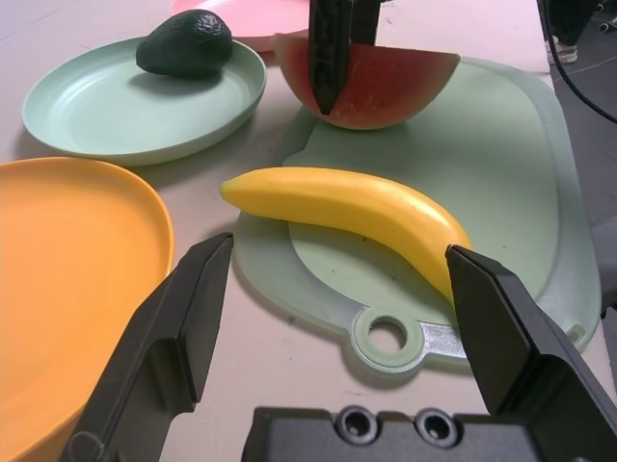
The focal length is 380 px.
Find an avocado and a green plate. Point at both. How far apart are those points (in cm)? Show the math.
Avocado: pixel (185, 43), depth ≈ 33.6 cm
Green plate: pixel (106, 110), depth ≈ 33.5 cm
Offset across the image ≈ 9.2 cm
Depth offset = 33.6 − 33.5 = 0.1 cm
Distance = √(offset across the image² + depth offset²) = √(9.2² + 0.1²) = 9.2 cm
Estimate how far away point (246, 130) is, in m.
0.320
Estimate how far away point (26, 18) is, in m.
0.480
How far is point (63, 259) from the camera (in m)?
0.231
